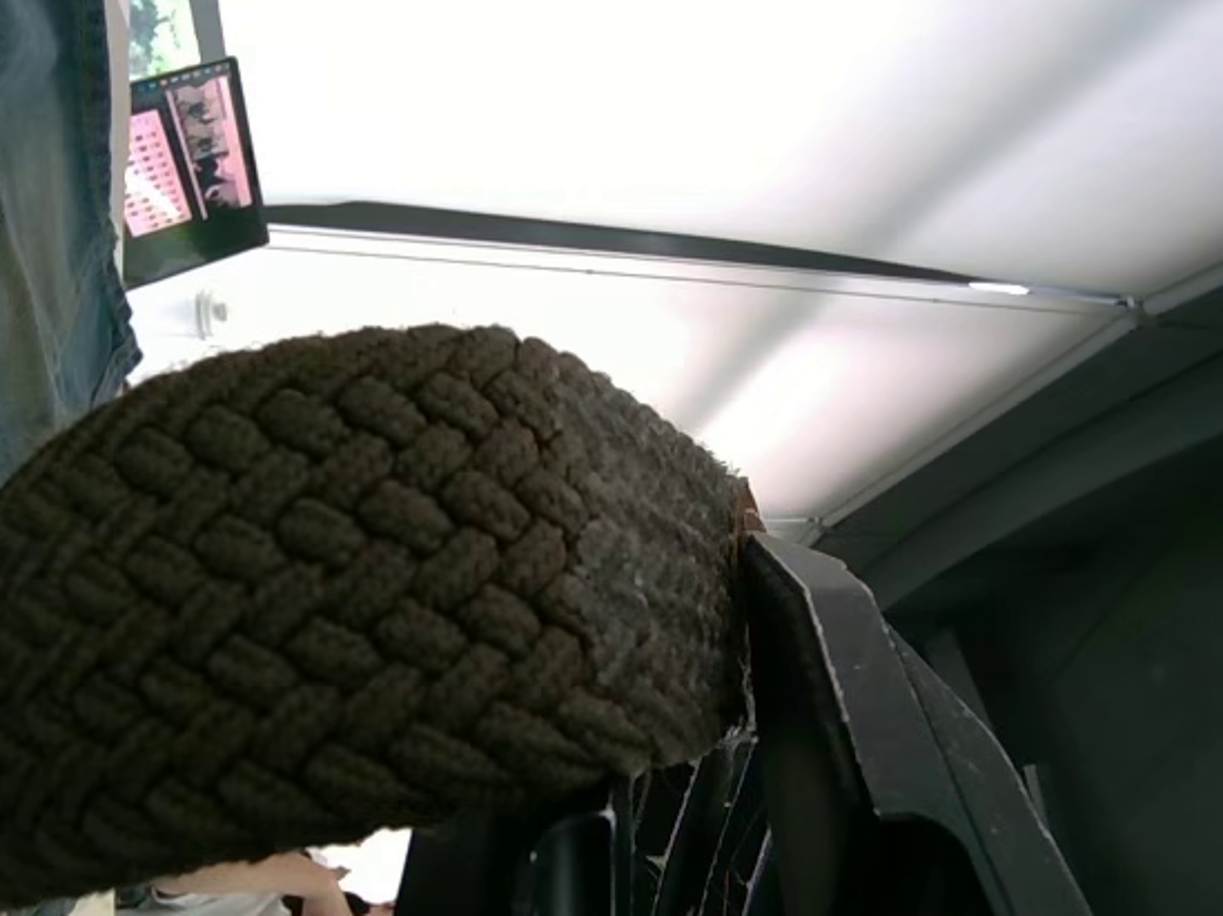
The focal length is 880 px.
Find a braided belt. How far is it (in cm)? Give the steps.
Location: (326, 645)
Opposite edges: (253, 350), (349, 840)
Size in the image = √((349 - 253)² + (840 - 350)²) = 499 px
Physical size ≈ 3.6 cm
Depth = focal length × physical size / size in the image = 880 × 3.6 / 499 = 6.3 cm
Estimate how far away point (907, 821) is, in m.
0.061
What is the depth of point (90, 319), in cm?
45.8
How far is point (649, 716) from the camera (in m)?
0.066
